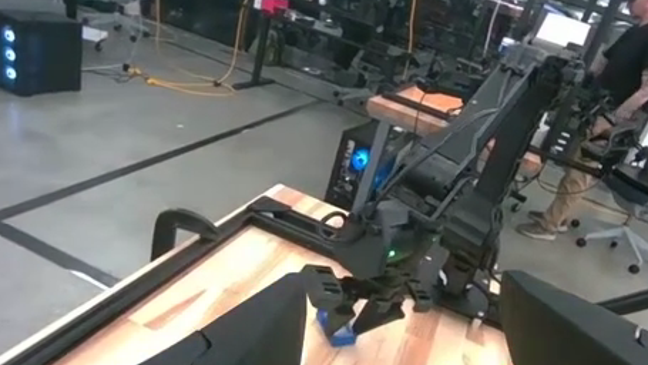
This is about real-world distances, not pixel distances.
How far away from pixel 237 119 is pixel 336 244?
388.4 cm

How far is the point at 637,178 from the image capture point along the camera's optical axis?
309.2 centimetres

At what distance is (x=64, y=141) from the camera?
3.048m

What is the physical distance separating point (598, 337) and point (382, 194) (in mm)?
449

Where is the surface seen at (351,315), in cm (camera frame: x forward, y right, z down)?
(55.1, 3.4, 16.2)

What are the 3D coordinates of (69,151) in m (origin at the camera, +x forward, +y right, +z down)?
(2.938, -1.527, -0.179)

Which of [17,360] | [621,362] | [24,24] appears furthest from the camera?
[24,24]

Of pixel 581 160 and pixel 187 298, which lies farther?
pixel 581 160

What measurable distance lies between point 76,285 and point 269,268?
4.872 feet

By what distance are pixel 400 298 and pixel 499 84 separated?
0.951 ft

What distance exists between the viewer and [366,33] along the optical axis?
4.657 meters

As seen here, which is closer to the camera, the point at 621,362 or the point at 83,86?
the point at 621,362

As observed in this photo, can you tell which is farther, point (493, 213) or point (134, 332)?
point (493, 213)

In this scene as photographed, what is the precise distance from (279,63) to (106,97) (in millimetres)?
2196

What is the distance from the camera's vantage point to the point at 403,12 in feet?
14.650

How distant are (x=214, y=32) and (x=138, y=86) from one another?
1.439 m

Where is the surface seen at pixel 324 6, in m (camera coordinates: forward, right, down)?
(4.743, 0.015, -1.755)

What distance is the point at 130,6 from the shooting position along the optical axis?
17.923ft

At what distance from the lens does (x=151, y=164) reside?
303.2cm

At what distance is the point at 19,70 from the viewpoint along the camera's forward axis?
346.8cm

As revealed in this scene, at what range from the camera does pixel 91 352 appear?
50.7cm

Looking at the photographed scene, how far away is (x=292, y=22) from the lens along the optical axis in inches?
191.46

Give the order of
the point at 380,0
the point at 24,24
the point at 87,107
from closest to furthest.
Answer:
the point at 24,24 → the point at 87,107 → the point at 380,0
